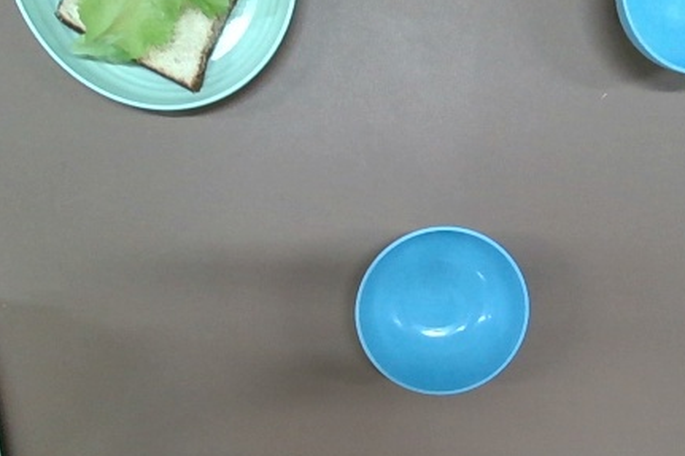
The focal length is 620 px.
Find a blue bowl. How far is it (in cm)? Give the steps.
Pixel: (444, 305)
Edge pixels: (356, 311), (528, 311)
Apparent size = 528 - 356 = 172 px
Actual size ≈ 13.6 cm
Distance from the camera = focal length × actual size / apparent size = 620 × 13.6 / 172 = 49.0 cm
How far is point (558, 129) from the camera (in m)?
0.494
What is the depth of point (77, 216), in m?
0.486
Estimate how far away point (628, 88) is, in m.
0.489
